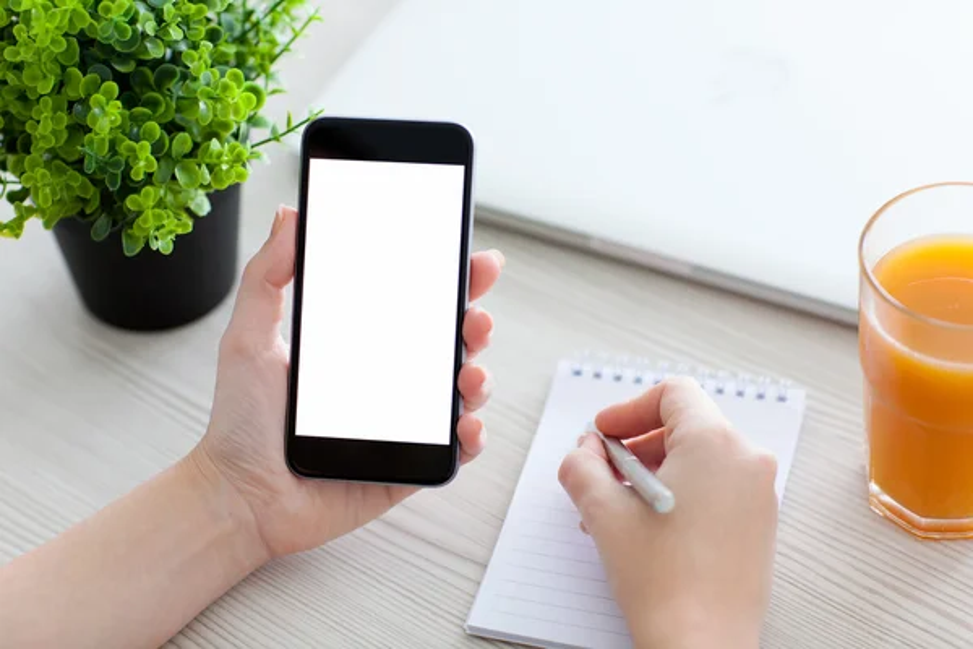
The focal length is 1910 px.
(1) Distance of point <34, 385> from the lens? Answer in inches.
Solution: 37.7 inches.
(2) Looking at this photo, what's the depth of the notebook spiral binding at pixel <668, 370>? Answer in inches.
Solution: 36.4 inches.
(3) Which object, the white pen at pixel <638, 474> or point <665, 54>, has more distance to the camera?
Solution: Point <665, 54>.
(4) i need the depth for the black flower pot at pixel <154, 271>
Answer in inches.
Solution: 36.9 inches.
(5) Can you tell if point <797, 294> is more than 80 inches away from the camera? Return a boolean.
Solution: False
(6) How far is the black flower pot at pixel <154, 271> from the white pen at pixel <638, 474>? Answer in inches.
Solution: 10.7 inches.
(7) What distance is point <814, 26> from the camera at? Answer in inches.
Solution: 40.3 inches.
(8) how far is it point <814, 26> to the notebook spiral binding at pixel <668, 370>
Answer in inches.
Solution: 8.8 inches.
